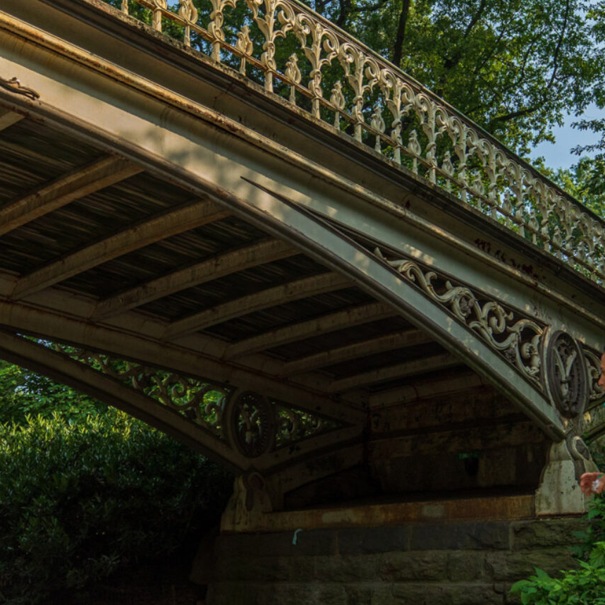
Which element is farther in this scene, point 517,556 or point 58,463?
point 58,463

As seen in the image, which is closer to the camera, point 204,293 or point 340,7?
point 204,293

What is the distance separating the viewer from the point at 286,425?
1088 cm

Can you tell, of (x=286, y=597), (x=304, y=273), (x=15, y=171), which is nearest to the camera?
(x=15, y=171)

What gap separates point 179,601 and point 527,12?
1481 centimetres

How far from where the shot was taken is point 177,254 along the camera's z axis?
7.73m

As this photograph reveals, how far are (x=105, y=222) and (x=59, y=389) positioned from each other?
10586 mm

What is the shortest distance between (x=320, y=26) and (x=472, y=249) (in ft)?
7.71

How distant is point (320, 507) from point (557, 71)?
1321cm

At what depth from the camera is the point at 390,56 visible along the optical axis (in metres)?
19.5

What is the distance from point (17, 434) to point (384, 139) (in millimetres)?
7418

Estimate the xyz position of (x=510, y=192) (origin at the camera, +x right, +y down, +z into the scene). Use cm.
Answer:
(206, -109, 900)

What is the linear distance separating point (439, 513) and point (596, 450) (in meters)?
1.70

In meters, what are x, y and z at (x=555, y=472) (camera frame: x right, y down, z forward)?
(2.35, 1.58, 8.31)

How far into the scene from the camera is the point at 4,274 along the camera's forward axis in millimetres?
8057

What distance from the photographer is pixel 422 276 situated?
762 cm

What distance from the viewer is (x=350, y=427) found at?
11.2m

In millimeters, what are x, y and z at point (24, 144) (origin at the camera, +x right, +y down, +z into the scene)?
(-1856, -1047, 6119)

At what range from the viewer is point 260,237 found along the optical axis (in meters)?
7.43

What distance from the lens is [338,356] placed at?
9675 mm

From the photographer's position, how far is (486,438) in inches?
403

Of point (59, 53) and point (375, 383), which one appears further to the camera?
point (375, 383)

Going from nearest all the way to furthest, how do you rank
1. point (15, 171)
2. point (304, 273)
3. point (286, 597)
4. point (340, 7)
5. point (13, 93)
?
point (13, 93)
point (15, 171)
point (304, 273)
point (286, 597)
point (340, 7)
